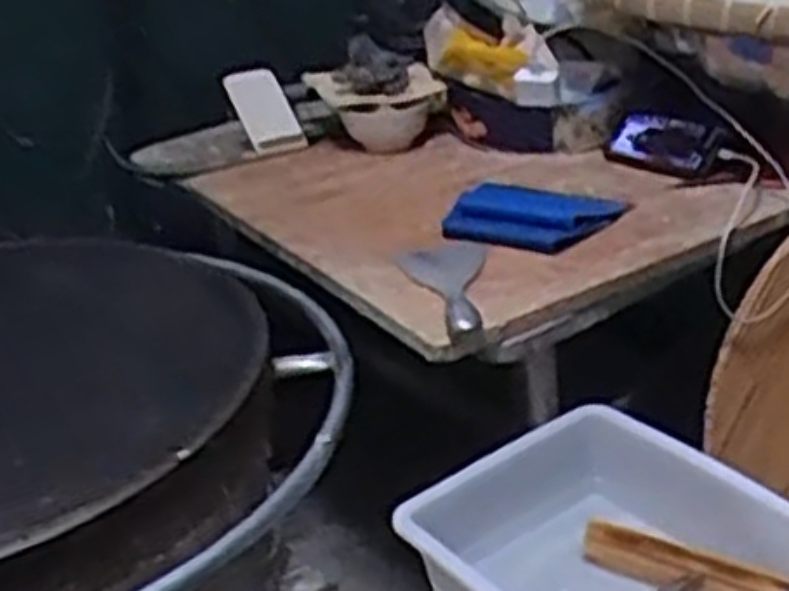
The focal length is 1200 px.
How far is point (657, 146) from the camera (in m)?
1.476
